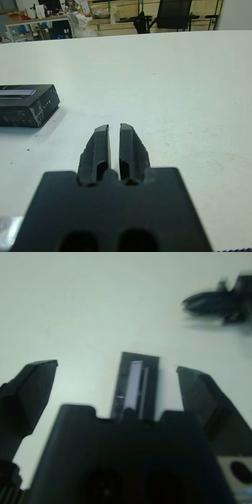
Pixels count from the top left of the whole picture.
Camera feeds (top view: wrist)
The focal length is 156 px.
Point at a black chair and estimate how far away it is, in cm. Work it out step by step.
Pixel: (172, 11)
Edges: (136, 17), (193, 14)
Size in the image = √((193 − 136)² + (17 − 14)²) = 57 px
True size ≈ 70.2 cm
Distance from the camera = focal length × true size / size in the image = 156 × 70.2 / 57 = 192.1 cm
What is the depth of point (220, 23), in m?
2.09
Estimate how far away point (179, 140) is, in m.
0.14
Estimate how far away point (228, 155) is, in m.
0.12
